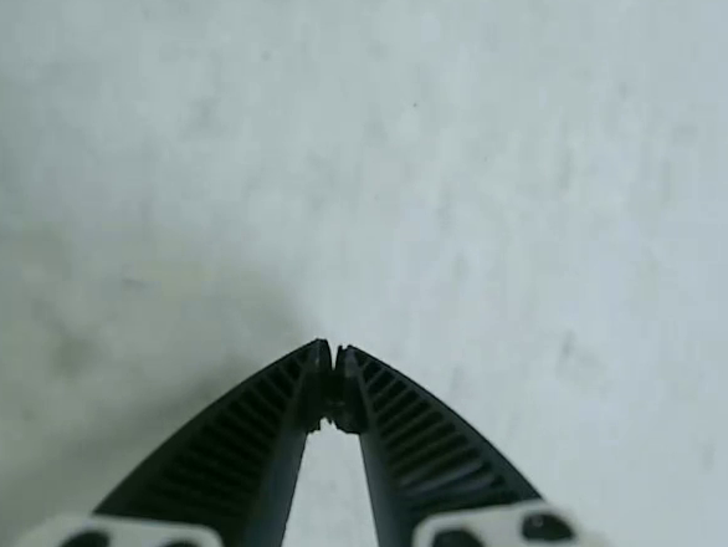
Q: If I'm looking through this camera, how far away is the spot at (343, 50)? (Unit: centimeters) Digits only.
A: 15.2
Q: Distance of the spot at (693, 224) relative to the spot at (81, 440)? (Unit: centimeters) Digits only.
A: 19.8
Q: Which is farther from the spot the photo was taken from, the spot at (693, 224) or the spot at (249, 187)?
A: spot at (693, 224)
